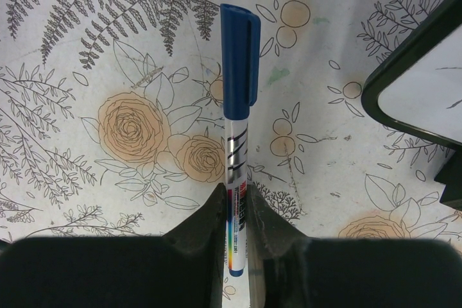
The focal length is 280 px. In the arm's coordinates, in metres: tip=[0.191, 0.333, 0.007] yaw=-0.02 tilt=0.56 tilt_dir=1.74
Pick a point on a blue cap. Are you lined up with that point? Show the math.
Blue cap: at (241, 24)
Where the gripper would land: (237, 191)
Offset right in the image ≈ 0.006 m
Offset up in the image ≈ 0.078 m
Image right, in the arm's axes = (cos(yaw), sin(yaw)) = (cos(-0.02), sin(-0.02)) = (1.000, -0.020)
Image up, in the arm's axes = (-sin(yaw), cos(yaw)) = (0.020, 1.000)
Move = offset right × image right + offset up × image up = 0.006 × (1.000, -0.020) + 0.078 × (0.020, 1.000) = (0.008, 0.078) m
Goal = tip + move = (0.191, 0.333) + (0.008, 0.078) = (0.199, 0.411) m
Distance to move = √(0.008² + 0.078²) = 0.078 m
Lined up (within 0.02 m)? 0.078 ≥ 0.02, so no
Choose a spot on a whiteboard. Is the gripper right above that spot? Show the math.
Whiteboard: at (447, 97)
Where the gripper would land: (237, 191)
Offset right in the image ≈ 0.072 m
Offset up in the image ≈ 0.055 m
Image right, in the arm's axes = (cos(yaw), sin(yaw)) = (cos(-0.02), sin(-0.02)) = (1.000, -0.020)
Image up, in the arm's axes = (-sin(yaw), cos(yaw)) = (0.020, 1.000)
Move = offset right × image right + offset up × image up = 0.072 × (1.000, -0.020) + 0.055 × (0.020, 1.000) = (0.073, 0.054) m
Goal = tip + move = (0.191, 0.333) + (0.073, 0.054) = (0.264, 0.387) m
Distance to move = √(0.073² + 0.054²) = 0.091 m
Lined up (within 0.02 m)? 0.091 ≥ 0.02, so no
